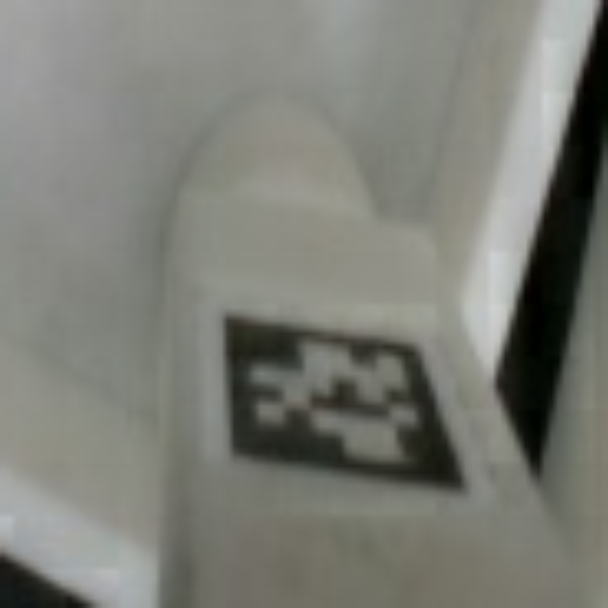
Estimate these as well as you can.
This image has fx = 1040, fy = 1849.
What is the distance between the camera and pixel (294, 505)?
8.1 centimetres

Is pixel (267, 313) or pixel (465, 578) the nearer one?
pixel (465, 578)

Find which of pixel (287, 261) and pixel (452, 62) lies farther from the camera.
pixel (452, 62)

Tell me how far into the scene pixel (261, 498) sits, measured from the camera.
8.1 centimetres

Could you estimate how far pixel (76, 23) is from the camera?
15.2 centimetres

Tell me how far it is between pixel (452, 62) and pixel (76, 23).
5.6 centimetres

Measure how far pixel (267, 313) and pixel (465, 578) are from each other.
3.3 centimetres

